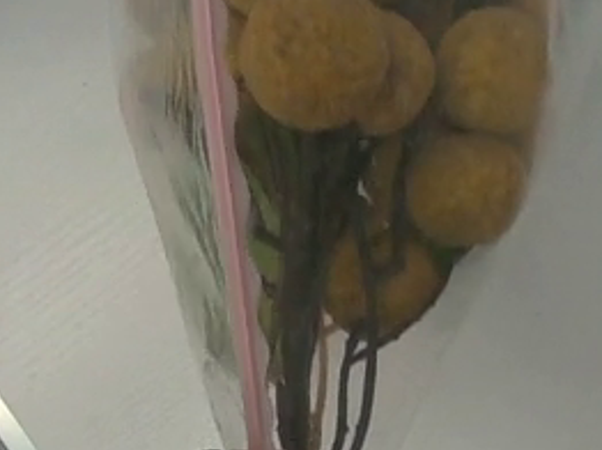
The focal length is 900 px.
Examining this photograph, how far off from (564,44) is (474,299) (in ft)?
0.364

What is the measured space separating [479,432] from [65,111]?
0.734 feet

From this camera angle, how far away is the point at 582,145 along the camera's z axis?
1.236ft

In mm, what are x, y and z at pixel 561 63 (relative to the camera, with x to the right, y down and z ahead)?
(107, -65, 384)

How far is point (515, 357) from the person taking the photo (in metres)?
0.364

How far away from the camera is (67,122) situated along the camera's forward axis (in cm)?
40.0

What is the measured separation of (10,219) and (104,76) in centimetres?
7.4

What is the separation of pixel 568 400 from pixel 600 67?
13.6cm

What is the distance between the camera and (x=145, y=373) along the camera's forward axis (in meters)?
0.377

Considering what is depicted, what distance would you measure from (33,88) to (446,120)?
0.262 meters

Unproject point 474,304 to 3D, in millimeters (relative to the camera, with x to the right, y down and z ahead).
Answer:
(71, 33, 369)

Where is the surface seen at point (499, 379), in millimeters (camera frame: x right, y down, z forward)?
(81, 63, 363)

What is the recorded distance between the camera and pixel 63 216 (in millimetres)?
392

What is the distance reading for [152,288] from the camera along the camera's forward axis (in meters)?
0.383

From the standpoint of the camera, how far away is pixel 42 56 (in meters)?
0.406

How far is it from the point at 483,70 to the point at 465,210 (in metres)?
0.030

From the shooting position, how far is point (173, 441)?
371 mm

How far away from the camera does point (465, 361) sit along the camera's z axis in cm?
36.5
